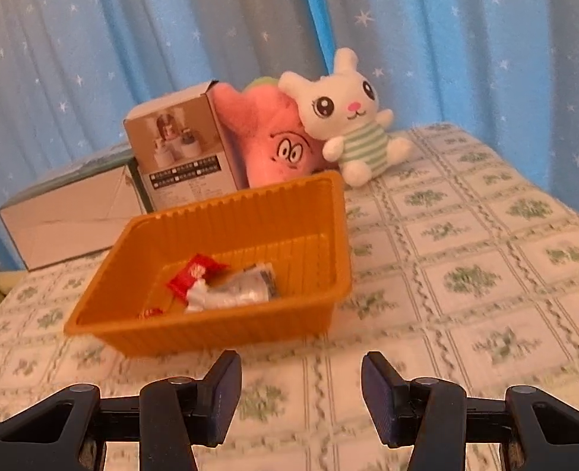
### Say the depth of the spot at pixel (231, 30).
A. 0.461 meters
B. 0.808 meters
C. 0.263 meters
B.

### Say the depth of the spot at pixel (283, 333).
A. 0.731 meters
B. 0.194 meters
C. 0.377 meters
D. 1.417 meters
C.

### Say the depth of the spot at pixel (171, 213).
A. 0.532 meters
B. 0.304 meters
A.

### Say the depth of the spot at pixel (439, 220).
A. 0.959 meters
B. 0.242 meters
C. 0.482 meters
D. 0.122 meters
C.

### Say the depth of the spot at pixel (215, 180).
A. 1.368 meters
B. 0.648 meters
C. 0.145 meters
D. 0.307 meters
B.

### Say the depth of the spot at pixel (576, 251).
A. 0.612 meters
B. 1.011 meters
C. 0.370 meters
C.

